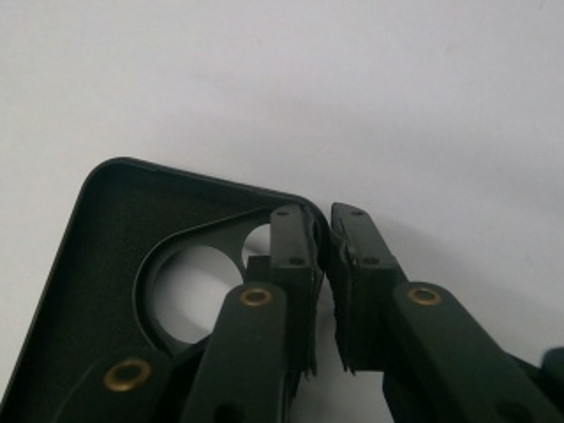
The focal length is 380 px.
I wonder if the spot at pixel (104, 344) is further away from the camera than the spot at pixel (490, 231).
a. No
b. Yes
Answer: a
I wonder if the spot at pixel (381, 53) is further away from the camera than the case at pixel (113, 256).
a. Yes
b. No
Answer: a
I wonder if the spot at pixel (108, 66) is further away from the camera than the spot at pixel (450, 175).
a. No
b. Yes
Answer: b
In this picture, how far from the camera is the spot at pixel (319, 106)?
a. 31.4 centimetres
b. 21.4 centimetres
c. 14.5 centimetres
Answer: c
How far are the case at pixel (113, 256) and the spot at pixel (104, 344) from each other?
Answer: 2.3 centimetres.
